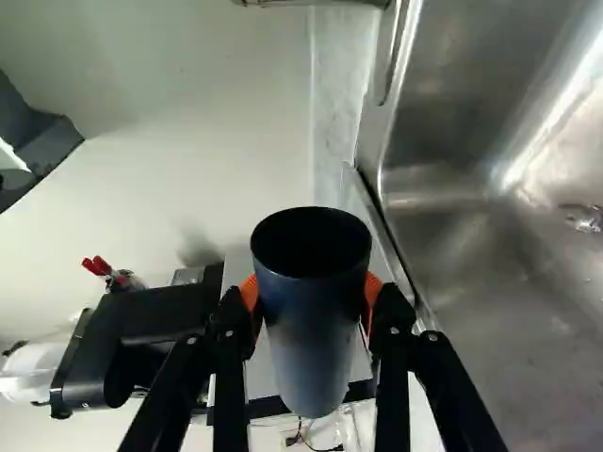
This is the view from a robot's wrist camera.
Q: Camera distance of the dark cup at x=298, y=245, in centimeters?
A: That's 15.6 centimeters.
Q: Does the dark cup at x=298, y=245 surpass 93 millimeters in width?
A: No.
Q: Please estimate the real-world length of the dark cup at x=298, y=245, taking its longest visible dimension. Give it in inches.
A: About 5.9 inches.
